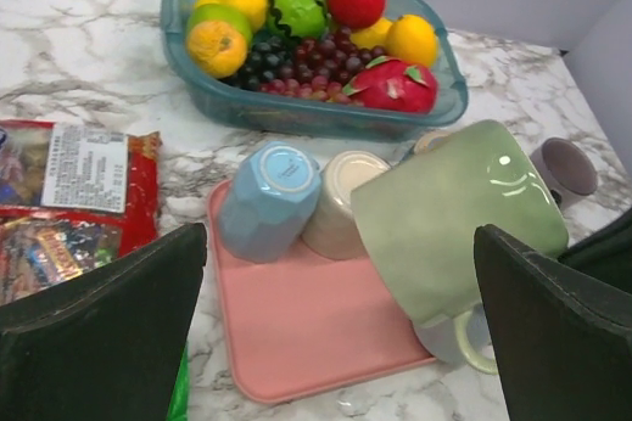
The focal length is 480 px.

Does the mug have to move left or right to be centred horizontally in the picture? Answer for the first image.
Left
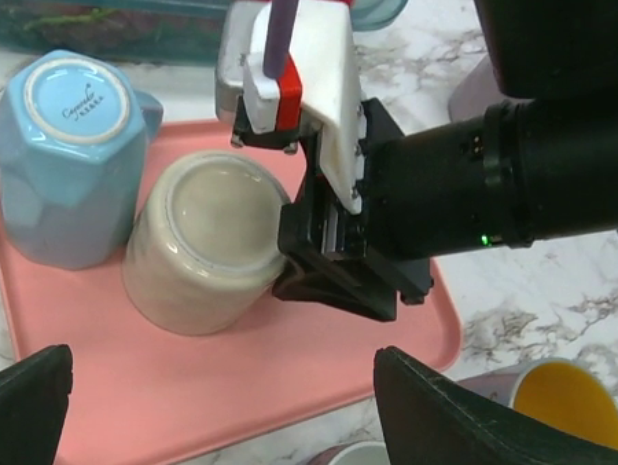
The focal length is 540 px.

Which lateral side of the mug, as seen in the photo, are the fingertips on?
Right
